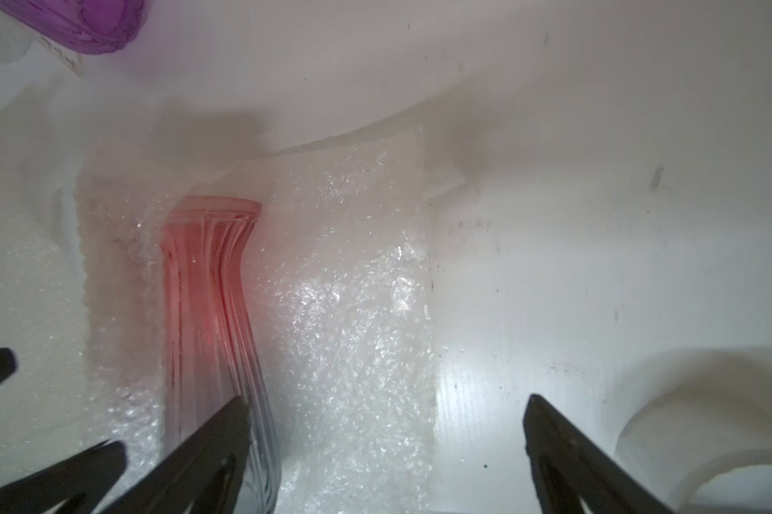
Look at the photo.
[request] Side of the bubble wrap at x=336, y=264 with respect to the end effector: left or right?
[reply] Going by the photo, left.
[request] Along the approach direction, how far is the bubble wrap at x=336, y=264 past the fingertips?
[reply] Looks like 13.1 cm.
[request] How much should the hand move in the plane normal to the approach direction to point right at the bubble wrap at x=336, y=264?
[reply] You'd move 3.3 cm left and 2.1 cm down.
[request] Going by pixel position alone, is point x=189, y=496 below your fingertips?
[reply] Yes.
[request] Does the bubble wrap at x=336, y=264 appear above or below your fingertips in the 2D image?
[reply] The bubble wrap at x=336, y=264 appears above the fingertips in the 2D image.
